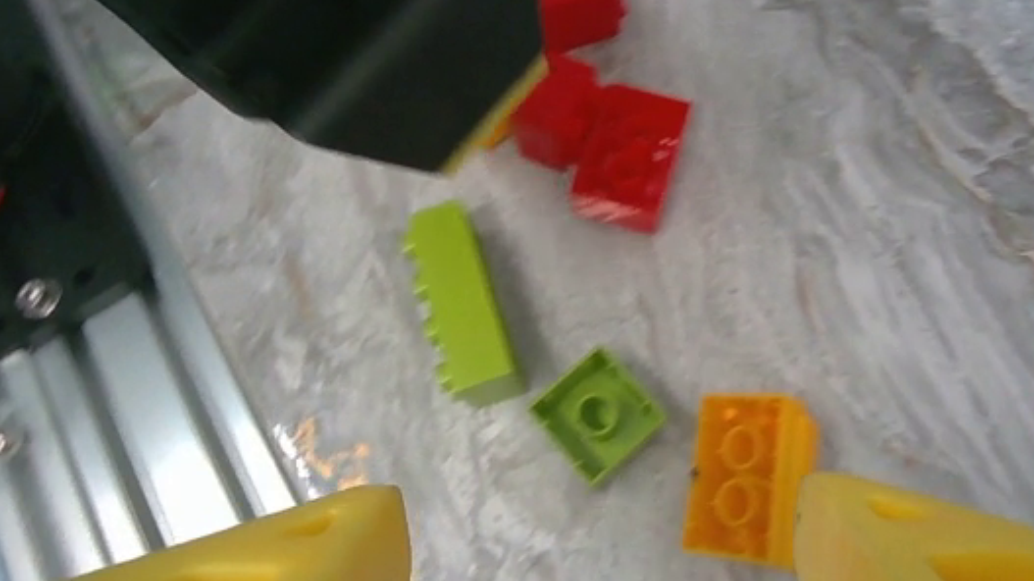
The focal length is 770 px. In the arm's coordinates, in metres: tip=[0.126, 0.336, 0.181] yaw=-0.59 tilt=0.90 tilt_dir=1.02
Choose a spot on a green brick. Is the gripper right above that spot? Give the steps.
Green brick: pixel (599, 415)
Going straight down, the gripper lands at: (625, 570)
Gap right in the image ~ -0.007 m
Gap up in the image ~ 0.045 m
Image right, in the arm's axes = (cos(yaw), sin(yaw)) = (cos(-0.59), sin(-0.59)) = (0.831, -0.556)
Image up, in the arm's axes = (-sin(yaw), cos(yaw)) = (0.556, 0.831)
Move = gap right * image right + gap up * image up = -0.007 * (0.831, -0.556) + 0.045 * (0.556, 0.831) = (0.019, 0.041) m
New position = tip + move = (0.126, 0.336) + (0.019, 0.041) = (0.145, 0.377) m
Distance to move = sqrt(0.019**2 + 0.041**2) = 0.045 m
Lined up (within 0.02 m)? 0.045 >= 0.02, so no
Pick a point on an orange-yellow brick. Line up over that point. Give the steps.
Orange-yellow brick: pixel (756, 438)
Going straight down, the gripper lands at: (625, 570)
Gap right in the image ~ 0.040 m
Gap up in the image ~ 0.034 m
Image right, in the arm's axes = (cos(yaw), sin(yaw)) = (cos(-0.59), sin(-0.59)) = (0.831, -0.556)
Image up, in the arm's axes = (-sin(yaw), cos(yaw)) = (0.556, 0.831)
Move = gap right * image right + gap up * image up = 0.040 * (0.831, -0.556) + 0.034 * (0.556, 0.831) = (0.052, 0.006) m
New position = tip + move = (0.126, 0.336) + (0.052, 0.006) = (0.178, 0.342) m
Distance to move = sqrt(0.052**2 + 0.006**2) = 0.052 m
Lined up to begin with (within 0.02 m)? 0.052 >= 0.02, so no
